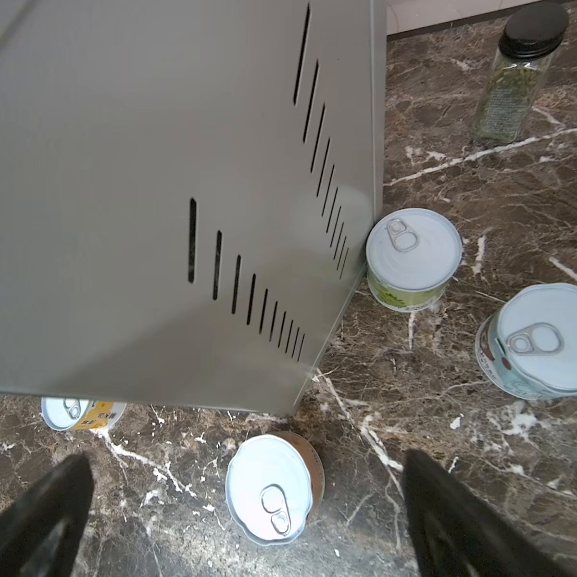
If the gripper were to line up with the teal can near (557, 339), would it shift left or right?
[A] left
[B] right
[B] right
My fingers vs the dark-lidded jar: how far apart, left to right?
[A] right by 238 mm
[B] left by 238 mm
[A] right by 238 mm
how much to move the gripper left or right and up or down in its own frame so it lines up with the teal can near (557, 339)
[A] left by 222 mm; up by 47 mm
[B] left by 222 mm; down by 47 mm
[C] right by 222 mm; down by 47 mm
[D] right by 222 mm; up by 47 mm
[C] right by 222 mm; down by 47 mm
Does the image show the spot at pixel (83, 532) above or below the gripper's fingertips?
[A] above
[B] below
[B] below
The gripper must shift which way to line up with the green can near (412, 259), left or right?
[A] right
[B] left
[A] right
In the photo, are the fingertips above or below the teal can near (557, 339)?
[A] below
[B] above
[A] below
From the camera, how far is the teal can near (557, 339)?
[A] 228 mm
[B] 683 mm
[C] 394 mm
[A] 228 mm
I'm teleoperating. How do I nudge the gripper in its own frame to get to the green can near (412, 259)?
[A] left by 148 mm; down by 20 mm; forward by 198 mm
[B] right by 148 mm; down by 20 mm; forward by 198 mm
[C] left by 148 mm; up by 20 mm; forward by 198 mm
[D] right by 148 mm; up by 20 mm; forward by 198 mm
[B] right by 148 mm; down by 20 mm; forward by 198 mm
